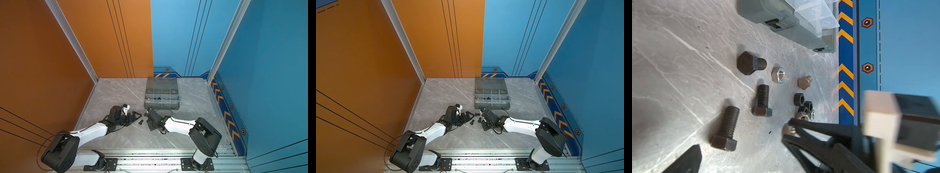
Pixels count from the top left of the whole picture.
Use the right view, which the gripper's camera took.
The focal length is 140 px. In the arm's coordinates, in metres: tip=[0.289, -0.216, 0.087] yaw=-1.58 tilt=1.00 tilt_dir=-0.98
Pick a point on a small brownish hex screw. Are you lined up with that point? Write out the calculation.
Small brownish hex screw: at (804, 82)
Going straight down, the gripper lands at: (707, 129)
Error right in the picture ≈ 0.205 m
Error up in the picture ≈ 0.041 m
Picture right, in the arm's axes = (cos(yaw), sin(yaw)) = (cos(-1.58), sin(-1.58)) = (-0.009, -1.000)
Picture up, in the arm's axes = (-sin(yaw), cos(yaw)) = (1.000, -0.009)
Move = error right × picture right + error up × picture up = 0.205 × (-0.009, -1.000) + 0.041 × (1.000, -0.009) = (0.039, -0.205) m
Target = tip + move = (0.289, -0.216) + (0.039, -0.205) = (0.328, -0.421) m
Distance to move = √(0.039² + (-0.205)²) = 0.209 m
Lined up (within 0.02 m)? 0.209 ≥ 0.02, so no
